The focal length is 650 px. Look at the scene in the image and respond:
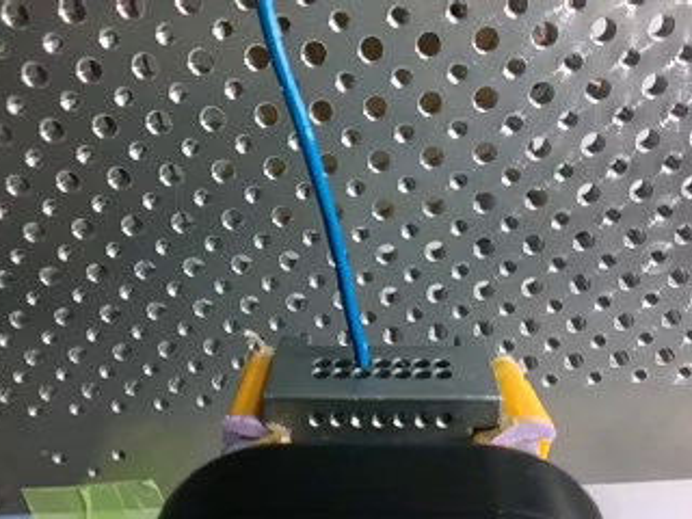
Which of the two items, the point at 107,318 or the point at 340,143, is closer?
the point at 340,143

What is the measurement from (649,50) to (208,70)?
15.4 cm

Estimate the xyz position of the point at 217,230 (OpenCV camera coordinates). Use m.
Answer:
(-0.051, -0.012, 0.264)

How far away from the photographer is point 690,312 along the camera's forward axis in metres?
0.271

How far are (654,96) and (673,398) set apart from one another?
0.468 feet

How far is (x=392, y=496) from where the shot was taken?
0.076 metres

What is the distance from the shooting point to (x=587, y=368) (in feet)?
0.942

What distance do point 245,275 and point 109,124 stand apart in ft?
0.253

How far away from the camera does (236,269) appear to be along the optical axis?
0.273m

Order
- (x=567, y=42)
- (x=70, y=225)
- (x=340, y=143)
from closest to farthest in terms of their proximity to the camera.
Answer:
(x=567, y=42) → (x=340, y=143) → (x=70, y=225)

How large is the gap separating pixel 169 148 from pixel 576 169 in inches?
6.04

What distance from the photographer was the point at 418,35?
0.739 ft

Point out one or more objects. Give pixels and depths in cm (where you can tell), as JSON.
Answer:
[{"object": "cable", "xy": [312, 163]}, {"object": "black connector", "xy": [422, 403], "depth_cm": 10.9}]

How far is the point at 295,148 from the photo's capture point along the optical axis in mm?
247

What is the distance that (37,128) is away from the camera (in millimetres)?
247

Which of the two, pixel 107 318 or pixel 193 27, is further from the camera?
pixel 107 318

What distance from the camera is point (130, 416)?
0.310 metres

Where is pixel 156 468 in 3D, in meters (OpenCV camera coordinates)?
(-0.093, 0.103, 0.324)
